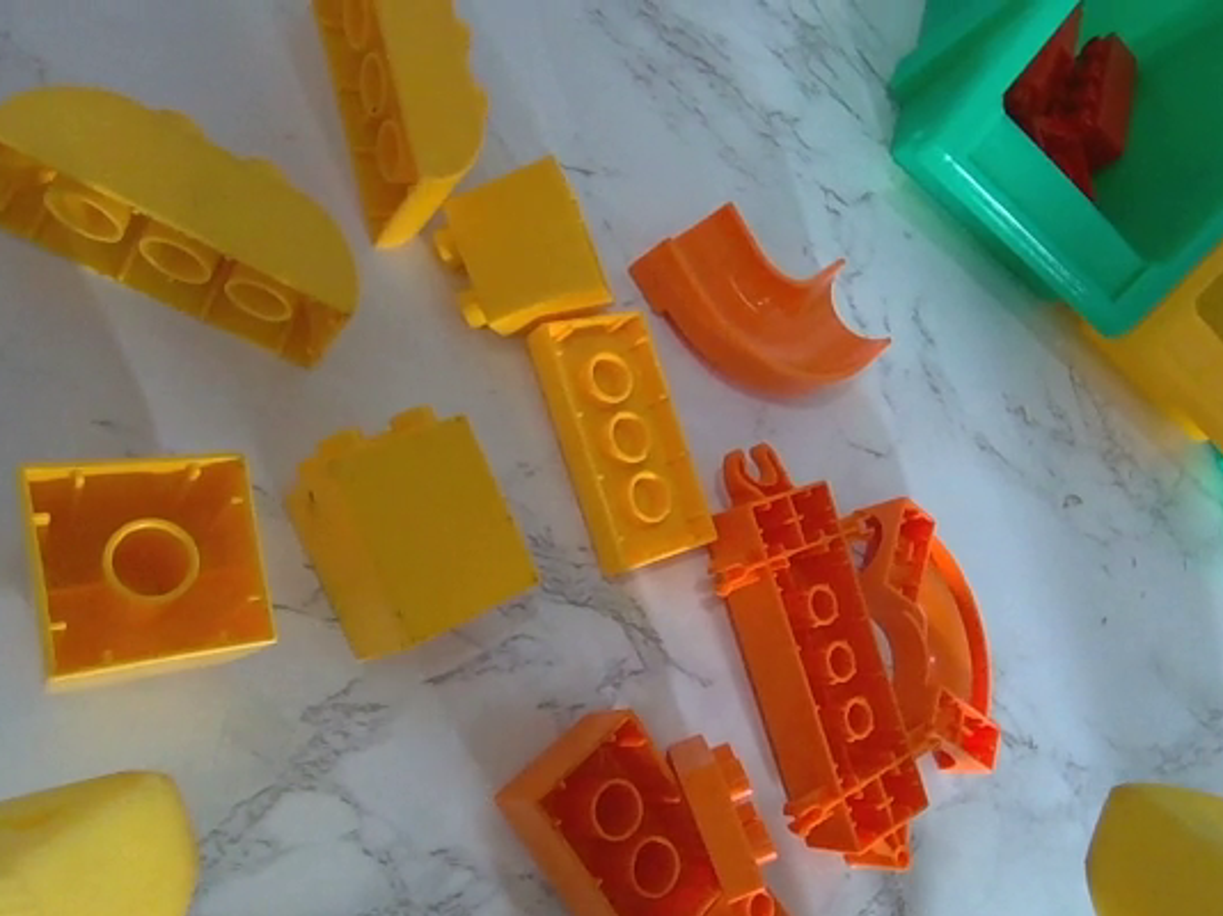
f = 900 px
Question: To be centred horizontally in the shot, must the small yellow block seen at <401, 520> move to the right or to the left?
Answer: Right.

Question: What horizontal direction, left or right, takes the orange curved lego seen at <763, 330> to the small yellow block seen at <401, 520> in this picture?
Answer: Left.

Question: Is the small yellow block seen at <401, 520> too wide for gripper fingers that max out at 4 inches?
Answer: Nope.

